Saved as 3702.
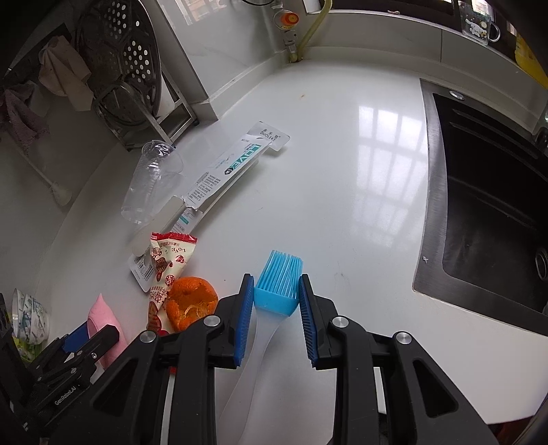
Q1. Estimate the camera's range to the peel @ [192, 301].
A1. I'd say 0.137 m.

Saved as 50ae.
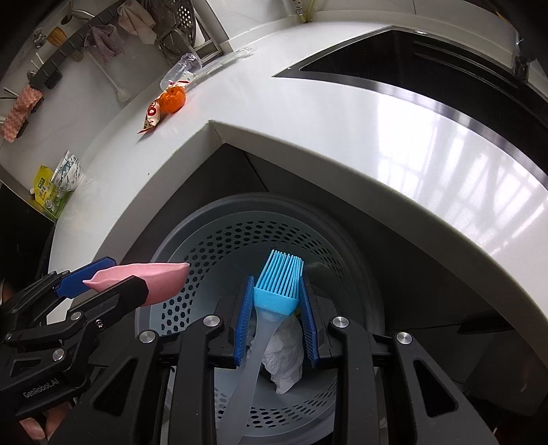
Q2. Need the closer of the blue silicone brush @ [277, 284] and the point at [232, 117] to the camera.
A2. Going with the blue silicone brush @ [277, 284].

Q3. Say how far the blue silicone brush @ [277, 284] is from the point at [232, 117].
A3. Estimated: 0.160 m.

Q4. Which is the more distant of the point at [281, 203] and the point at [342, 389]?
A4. The farther one is the point at [281, 203].

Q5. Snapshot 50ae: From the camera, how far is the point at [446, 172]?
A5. Its depth is about 0.085 m.

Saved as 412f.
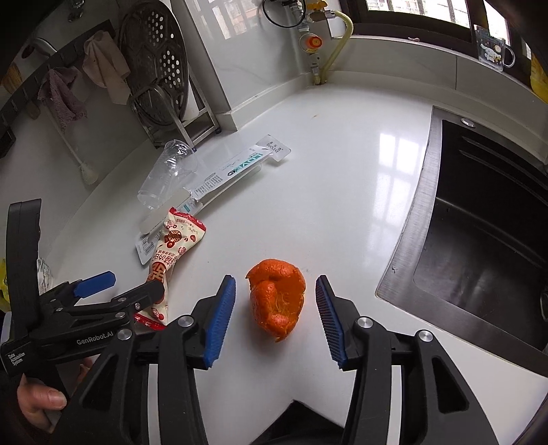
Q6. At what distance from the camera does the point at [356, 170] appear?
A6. It's roughly 0.223 m from the lens.

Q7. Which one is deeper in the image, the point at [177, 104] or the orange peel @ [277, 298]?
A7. The point at [177, 104].

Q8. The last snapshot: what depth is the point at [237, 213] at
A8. It's 0.228 m away.

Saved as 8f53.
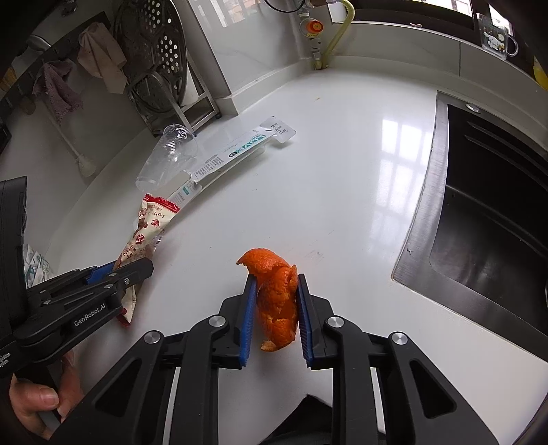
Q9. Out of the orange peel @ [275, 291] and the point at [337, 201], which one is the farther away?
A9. My answer is the point at [337, 201].

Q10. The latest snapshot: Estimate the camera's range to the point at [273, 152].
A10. Around 0.243 m.

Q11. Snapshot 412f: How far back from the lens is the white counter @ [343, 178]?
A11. 0.220 m from the camera.

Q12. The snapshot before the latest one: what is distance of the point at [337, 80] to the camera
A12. Depth: 0.436 m.

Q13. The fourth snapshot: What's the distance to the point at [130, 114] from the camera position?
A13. Around 0.378 m.

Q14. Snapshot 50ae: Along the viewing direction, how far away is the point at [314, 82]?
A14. 0.168 m from the camera.

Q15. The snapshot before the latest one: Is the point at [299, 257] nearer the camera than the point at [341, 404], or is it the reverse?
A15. Looks like the point at [341, 404].

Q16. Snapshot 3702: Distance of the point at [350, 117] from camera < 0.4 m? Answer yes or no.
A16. yes

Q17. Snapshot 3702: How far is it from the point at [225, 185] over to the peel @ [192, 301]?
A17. Approximately 0.114 m.

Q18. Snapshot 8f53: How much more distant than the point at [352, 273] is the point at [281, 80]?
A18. 0.244 m behind.

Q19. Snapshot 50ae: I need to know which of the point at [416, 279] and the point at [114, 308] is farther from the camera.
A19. The point at [416, 279] is further.

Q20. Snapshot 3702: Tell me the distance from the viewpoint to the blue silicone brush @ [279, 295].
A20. Roughly 0.116 m from the viewpoint.

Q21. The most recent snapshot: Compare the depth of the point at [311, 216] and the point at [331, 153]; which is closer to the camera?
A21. It looks like the point at [311, 216] is nearer.

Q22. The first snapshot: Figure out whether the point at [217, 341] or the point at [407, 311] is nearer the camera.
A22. Should be the point at [217, 341].

